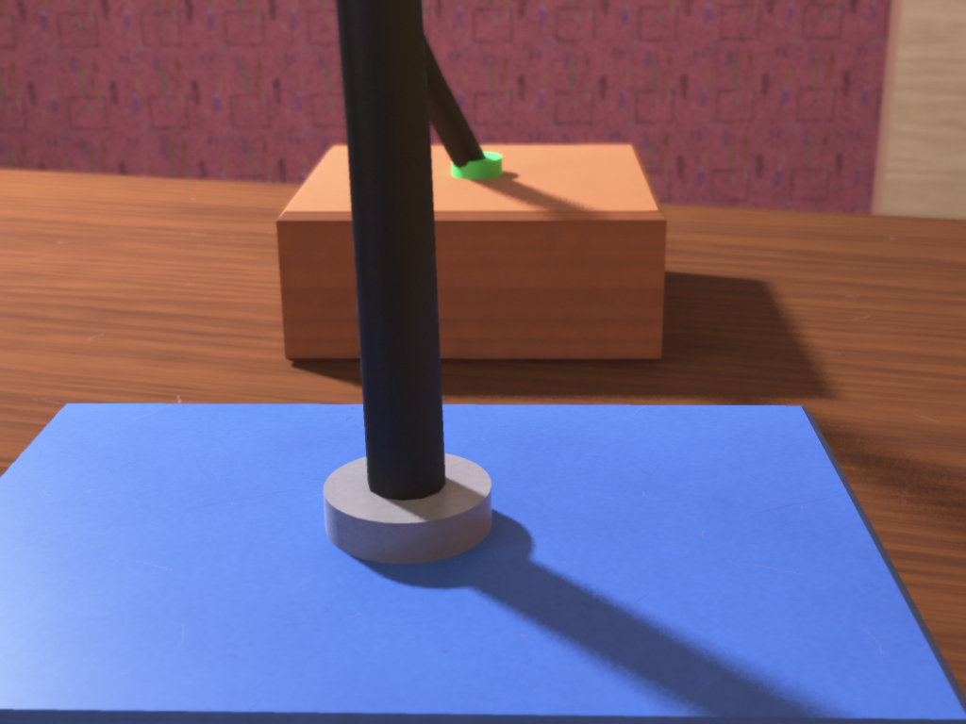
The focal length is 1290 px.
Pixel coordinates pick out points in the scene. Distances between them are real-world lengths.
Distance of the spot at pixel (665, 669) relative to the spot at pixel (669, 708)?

0.6 centimeters.

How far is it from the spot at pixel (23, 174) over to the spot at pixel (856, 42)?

281.5 centimeters.

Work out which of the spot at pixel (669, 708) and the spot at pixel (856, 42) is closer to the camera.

The spot at pixel (669, 708).

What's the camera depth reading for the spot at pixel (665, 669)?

12.2 centimeters.

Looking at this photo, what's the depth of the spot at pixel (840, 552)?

14.4 centimeters.

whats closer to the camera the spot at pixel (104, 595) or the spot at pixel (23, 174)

The spot at pixel (104, 595).

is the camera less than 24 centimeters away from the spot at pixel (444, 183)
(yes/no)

No.

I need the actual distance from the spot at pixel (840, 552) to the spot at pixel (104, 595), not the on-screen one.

8.0 centimeters.

